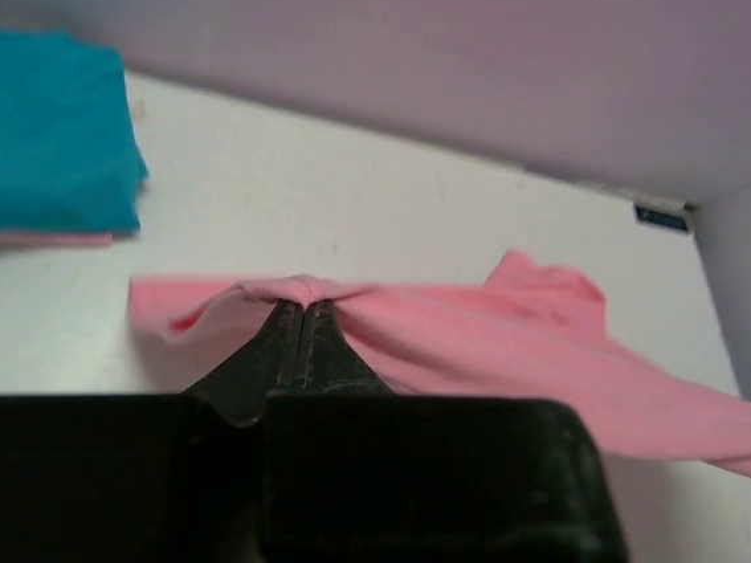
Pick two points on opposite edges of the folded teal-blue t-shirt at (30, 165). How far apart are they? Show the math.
Actual span: about 20.0 cm
Endpoints: (30, 33), (30, 244)
Apparent span = 244 - 33 = 211 px
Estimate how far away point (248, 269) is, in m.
0.541
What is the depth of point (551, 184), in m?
0.742
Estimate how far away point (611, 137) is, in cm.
68.1
